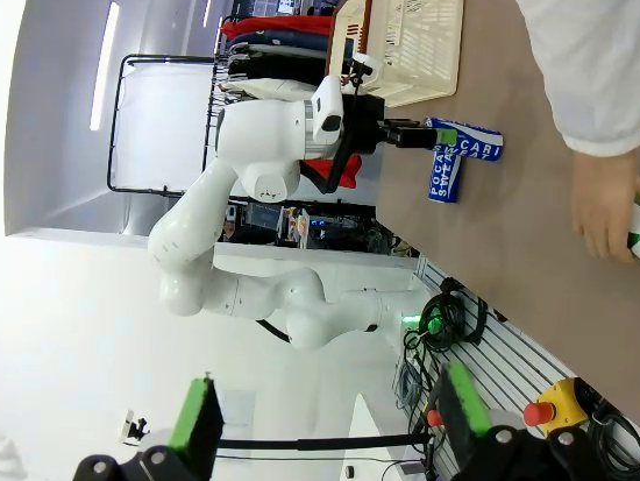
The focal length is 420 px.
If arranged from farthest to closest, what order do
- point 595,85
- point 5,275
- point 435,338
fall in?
point 5,275 > point 435,338 > point 595,85

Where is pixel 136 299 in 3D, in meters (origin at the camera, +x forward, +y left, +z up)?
(1.836, 0.868, -0.275)

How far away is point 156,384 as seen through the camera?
1941 millimetres

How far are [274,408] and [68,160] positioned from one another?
6.867 feet

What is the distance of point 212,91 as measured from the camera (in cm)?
231.7

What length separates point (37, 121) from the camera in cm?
195.6

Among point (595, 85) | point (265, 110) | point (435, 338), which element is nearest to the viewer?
point (595, 85)

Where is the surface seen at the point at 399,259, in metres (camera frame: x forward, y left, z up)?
(2.384, -0.460, -0.107)

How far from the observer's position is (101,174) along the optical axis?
10.404ft

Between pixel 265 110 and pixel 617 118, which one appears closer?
pixel 617 118

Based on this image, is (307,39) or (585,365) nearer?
(585,365)

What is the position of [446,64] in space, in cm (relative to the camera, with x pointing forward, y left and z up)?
(76.5, -25.0, 35.6)

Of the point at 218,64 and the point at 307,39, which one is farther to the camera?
the point at 218,64

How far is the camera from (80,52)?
235.5 cm

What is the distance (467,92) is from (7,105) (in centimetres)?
207.0

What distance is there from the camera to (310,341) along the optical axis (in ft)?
3.180

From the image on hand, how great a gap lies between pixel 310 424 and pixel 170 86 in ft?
7.417

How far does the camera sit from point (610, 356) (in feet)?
1.228

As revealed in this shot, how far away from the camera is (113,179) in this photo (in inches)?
102.40

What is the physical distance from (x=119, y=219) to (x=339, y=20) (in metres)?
3.338

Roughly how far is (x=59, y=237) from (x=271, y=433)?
60.13 inches

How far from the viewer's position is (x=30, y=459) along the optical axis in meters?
1.956

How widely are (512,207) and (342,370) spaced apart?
1655 mm
